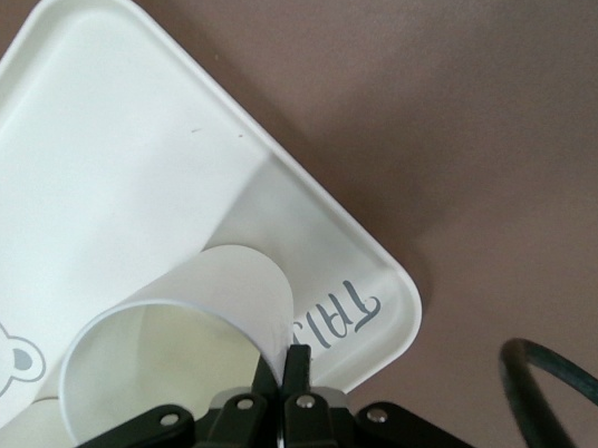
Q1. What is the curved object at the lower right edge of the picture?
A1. It is a black cable.

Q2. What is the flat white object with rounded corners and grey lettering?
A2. a tray

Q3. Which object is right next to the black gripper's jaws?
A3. a white cup

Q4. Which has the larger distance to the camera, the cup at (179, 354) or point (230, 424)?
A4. the cup at (179, 354)

